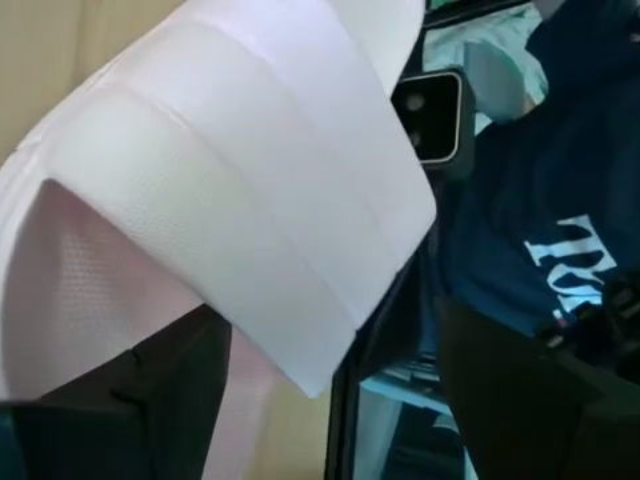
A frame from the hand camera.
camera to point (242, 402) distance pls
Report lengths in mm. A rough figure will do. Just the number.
167

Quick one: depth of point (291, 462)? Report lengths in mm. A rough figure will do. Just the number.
191

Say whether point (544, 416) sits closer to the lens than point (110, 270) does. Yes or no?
yes

